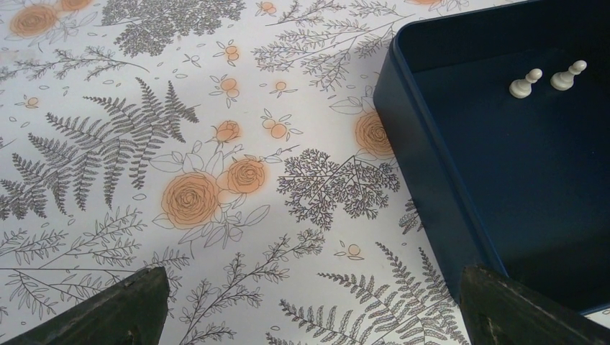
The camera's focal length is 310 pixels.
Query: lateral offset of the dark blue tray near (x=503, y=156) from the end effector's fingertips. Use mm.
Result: Best guess: 142mm right.
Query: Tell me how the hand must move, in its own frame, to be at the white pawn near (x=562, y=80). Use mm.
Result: It's 203mm right, 33mm up and 188mm forward.
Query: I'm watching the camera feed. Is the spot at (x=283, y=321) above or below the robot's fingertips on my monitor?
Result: The spot at (x=283, y=321) appears below the robot's fingertips in the picture.
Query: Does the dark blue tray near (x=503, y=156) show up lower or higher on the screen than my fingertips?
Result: The dark blue tray near (x=503, y=156) is higher in the 2D image.
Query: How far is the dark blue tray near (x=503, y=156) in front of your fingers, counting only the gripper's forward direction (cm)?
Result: About 14.2cm along the axis.
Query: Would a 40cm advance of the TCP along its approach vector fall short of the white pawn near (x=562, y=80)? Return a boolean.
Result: false
